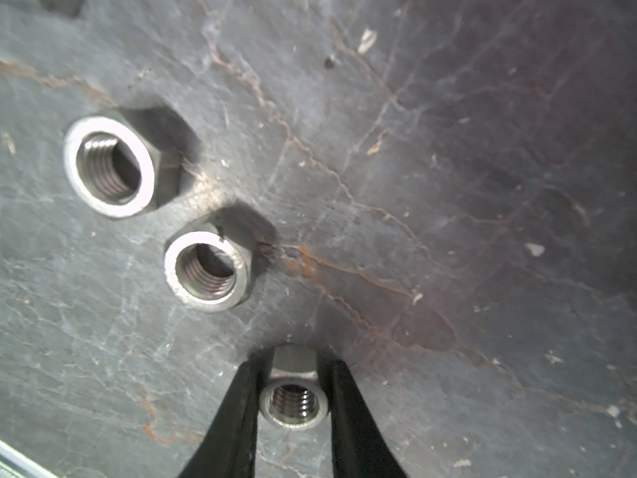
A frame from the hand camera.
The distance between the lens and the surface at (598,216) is 80 mm.
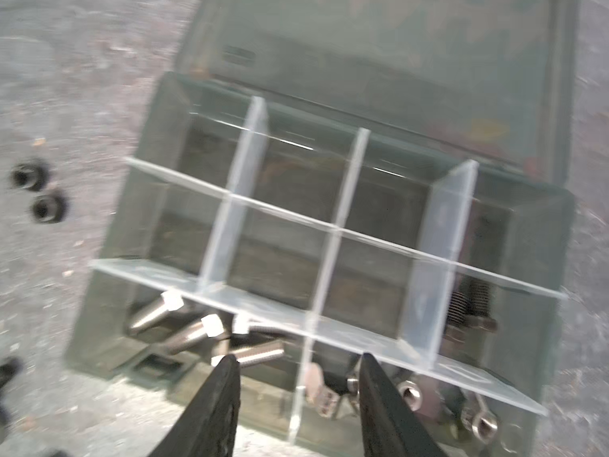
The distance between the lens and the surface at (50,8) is 239 mm.
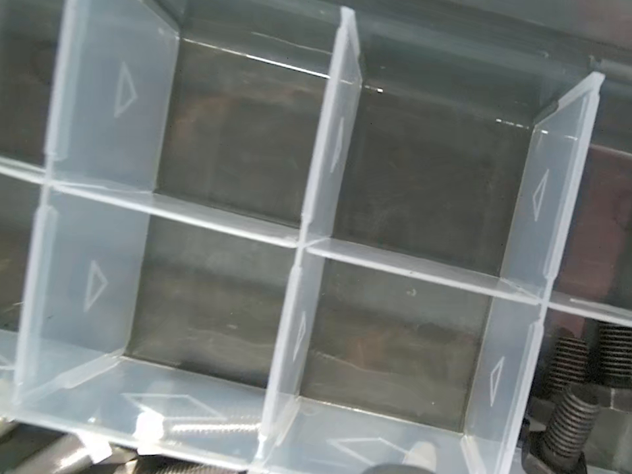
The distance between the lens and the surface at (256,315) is 191 mm.
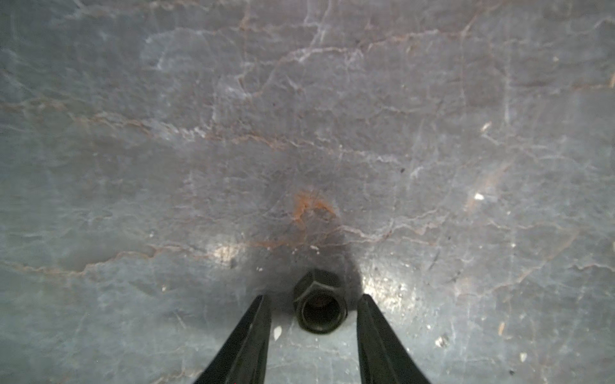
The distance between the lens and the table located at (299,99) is 84 mm.
